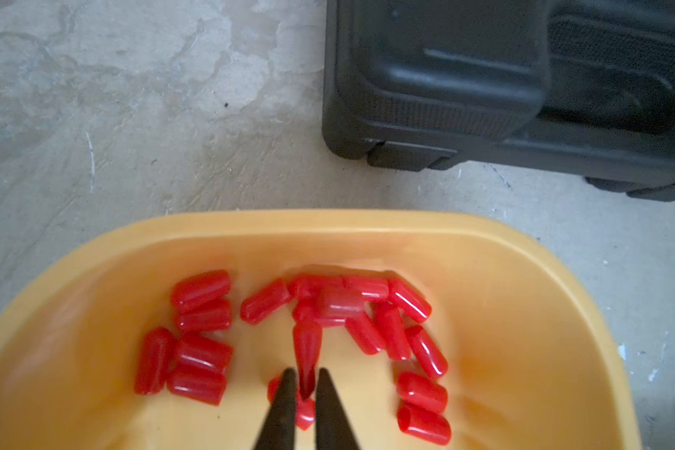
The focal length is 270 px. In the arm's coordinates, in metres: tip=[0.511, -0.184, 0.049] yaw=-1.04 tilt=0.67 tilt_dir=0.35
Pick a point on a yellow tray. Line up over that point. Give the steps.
Yellow tray: pixel (45, 413)
Spot straight below the gripper: (308, 385)
Gap right in the image: about -0.075 m
Gap up in the image: about 0.000 m
Image right, in the arm's axes = (cos(yaw), sin(yaw)) = (cos(-1.04), sin(-1.04)) = (0.506, -0.862)
Image up, in the arm's axes = (-sin(yaw), cos(yaw)) = (0.862, 0.506)
Move = gap right * image right + gap up * image up = -0.075 * (0.506, -0.862) + 0.000 * (0.862, 0.506) = (-0.038, 0.065) m
New position = tip + move = (0.511, -0.184) + (-0.038, 0.065) = (0.473, -0.119) m
Distance to move = sqrt((-0.038)^2 + 0.065^2) = 0.075 m
Lined up before the move (within 0.02 m)? 0.075 >= 0.02, so no
